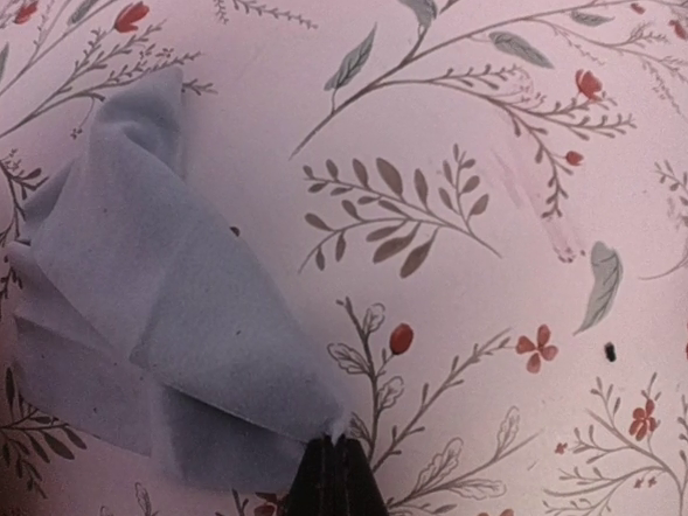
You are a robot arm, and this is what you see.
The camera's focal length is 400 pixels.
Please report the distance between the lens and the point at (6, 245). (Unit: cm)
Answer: approx. 10.6 cm
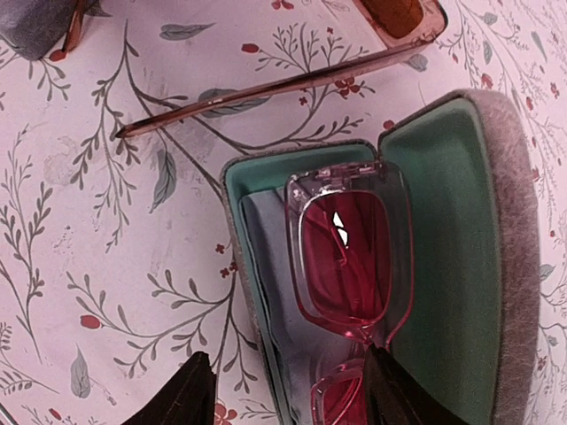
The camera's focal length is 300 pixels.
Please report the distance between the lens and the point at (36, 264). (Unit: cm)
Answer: approx. 10.8 cm
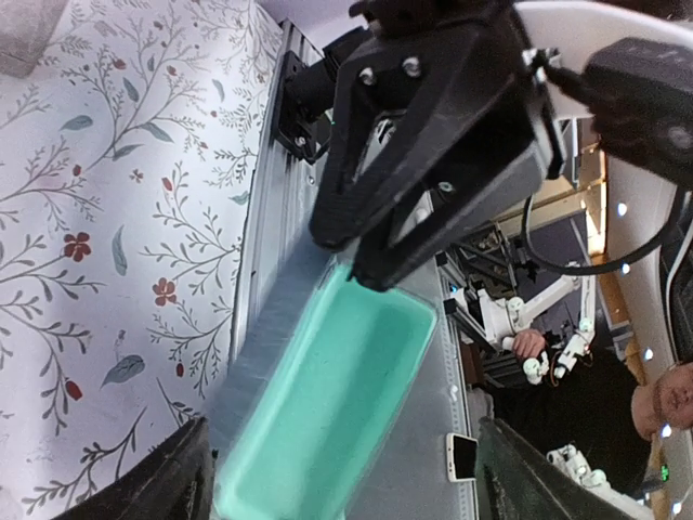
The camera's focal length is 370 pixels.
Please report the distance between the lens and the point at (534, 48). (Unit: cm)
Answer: approx. 10.9 cm
